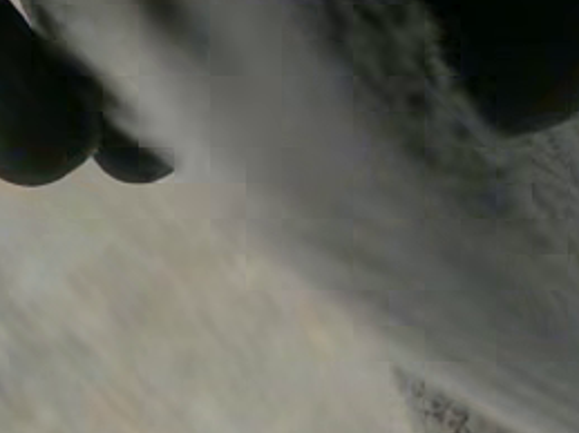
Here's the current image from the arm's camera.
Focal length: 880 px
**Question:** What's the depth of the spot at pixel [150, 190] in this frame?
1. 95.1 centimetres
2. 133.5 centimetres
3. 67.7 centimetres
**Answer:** 3. 67.7 centimetres

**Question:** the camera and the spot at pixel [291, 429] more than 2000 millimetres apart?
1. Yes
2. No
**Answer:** 2. No

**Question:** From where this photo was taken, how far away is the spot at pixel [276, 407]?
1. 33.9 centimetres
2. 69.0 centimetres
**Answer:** 2. 69.0 centimetres

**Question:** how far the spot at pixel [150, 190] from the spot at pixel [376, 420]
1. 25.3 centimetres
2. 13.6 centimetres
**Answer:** 1. 25.3 centimetres

